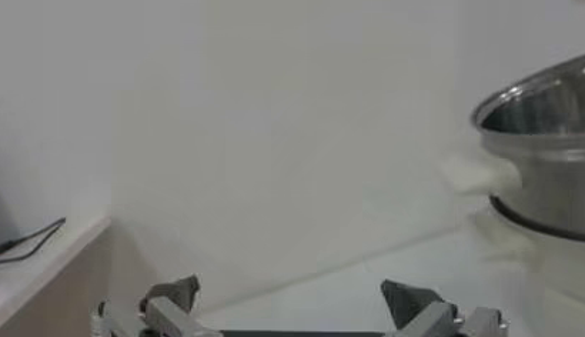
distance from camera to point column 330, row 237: 0.722 m
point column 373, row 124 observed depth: 0.684 m
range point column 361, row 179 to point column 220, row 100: 0.237 m
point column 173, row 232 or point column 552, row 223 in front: Point column 552, row 223
